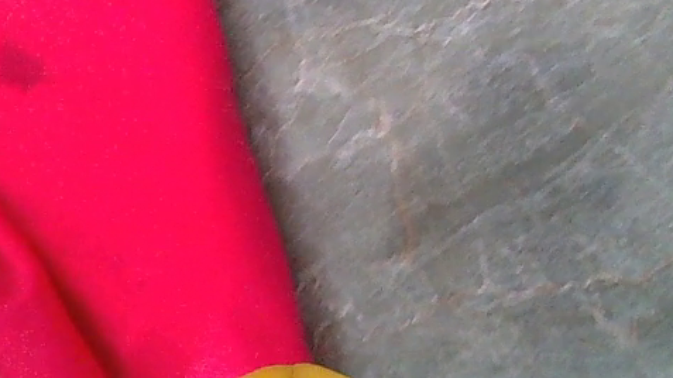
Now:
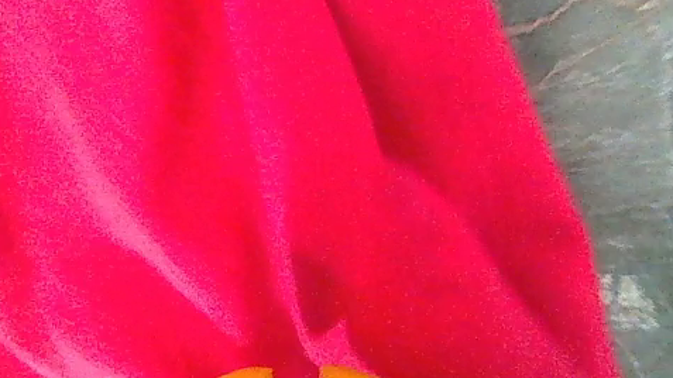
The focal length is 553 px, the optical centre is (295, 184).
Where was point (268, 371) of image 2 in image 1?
on the gripper
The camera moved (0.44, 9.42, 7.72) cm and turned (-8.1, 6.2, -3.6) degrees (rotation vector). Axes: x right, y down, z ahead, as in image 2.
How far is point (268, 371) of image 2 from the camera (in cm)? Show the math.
Match in image 1: it moves with the camera, so can't triangulate
Estimated depth ≈ 8.8 cm
